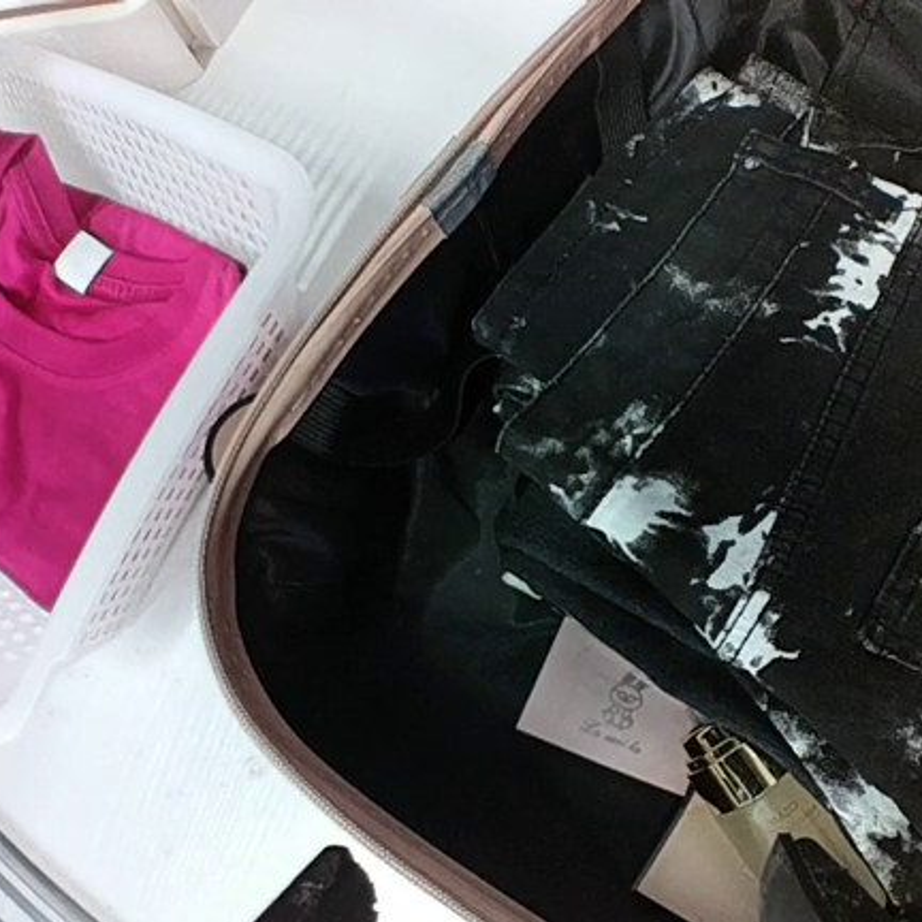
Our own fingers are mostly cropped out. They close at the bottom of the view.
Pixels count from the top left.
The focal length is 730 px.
The Euclidean distance from the gripper fingertips to the white card at (602, 694) is 19 centimetres.
The fingertips would draw even with the gold-capped perfume bottle at (741, 822) after a forward move of 10 centimetres.
Compared with the fingertips, the gold-capped perfume bottle at (741, 822) sits off to the side by 6 centimetres right.
